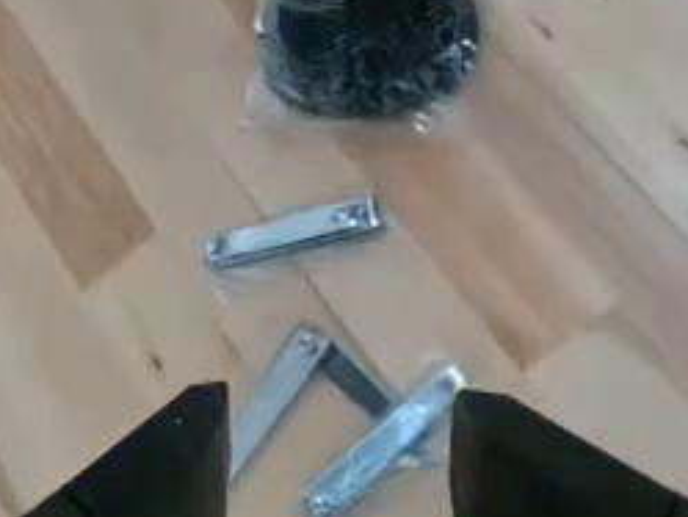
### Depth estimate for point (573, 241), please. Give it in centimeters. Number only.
35.5

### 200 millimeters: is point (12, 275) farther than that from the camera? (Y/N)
Y

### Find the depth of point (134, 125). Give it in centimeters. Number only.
41.4

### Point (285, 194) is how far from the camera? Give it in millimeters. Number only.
388

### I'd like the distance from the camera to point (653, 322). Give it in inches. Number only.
13.5

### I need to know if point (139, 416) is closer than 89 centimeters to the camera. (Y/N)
Y

